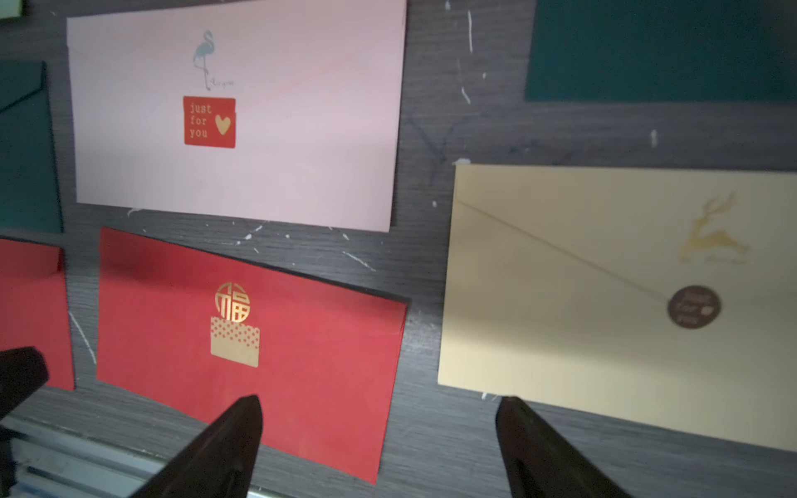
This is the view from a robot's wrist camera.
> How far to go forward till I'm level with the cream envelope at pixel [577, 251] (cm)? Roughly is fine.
6
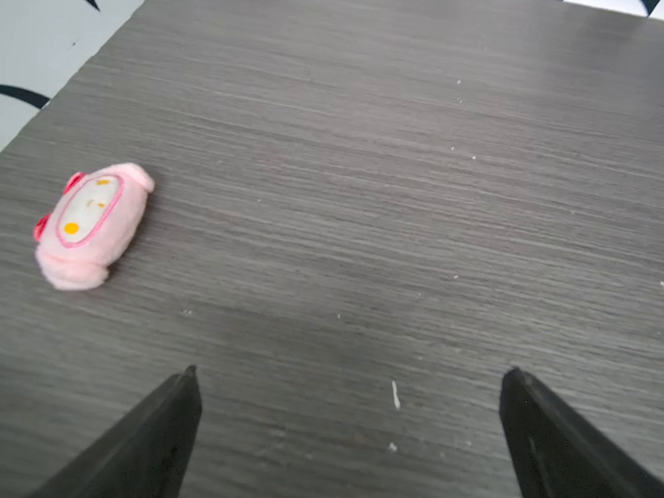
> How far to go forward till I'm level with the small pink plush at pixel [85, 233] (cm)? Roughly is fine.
7
